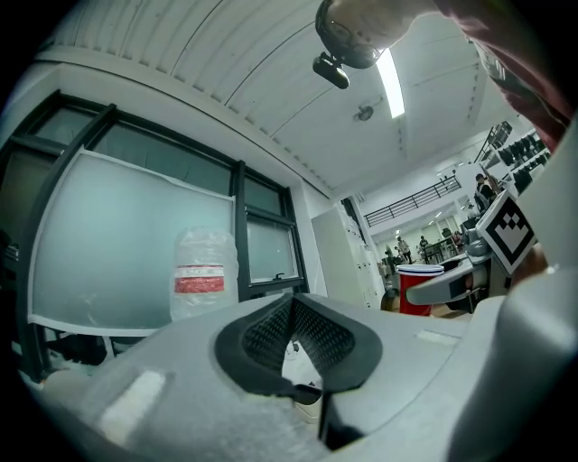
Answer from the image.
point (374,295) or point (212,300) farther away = point (374,295)
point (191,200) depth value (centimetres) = 106
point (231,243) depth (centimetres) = 57
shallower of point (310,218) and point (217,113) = point (217,113)
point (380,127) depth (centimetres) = 161
